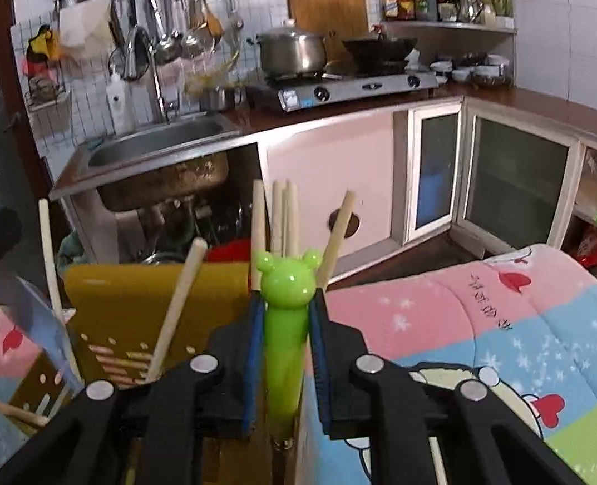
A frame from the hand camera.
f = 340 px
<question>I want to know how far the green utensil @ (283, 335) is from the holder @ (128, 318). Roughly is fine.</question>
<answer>I'd say 10 cm.</answer>
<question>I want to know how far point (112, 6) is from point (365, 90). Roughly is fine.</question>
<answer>I'd say 102 cm.</answer>
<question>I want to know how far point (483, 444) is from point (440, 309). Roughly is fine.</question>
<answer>I'd say 28 cm.</answer>
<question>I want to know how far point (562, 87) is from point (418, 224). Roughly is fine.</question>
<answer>I'd say 107 cm.</answer>
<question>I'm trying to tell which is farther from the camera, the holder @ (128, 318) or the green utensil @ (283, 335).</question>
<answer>The holder is deeper.</answer>
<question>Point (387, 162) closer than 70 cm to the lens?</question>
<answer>Nope</answer>
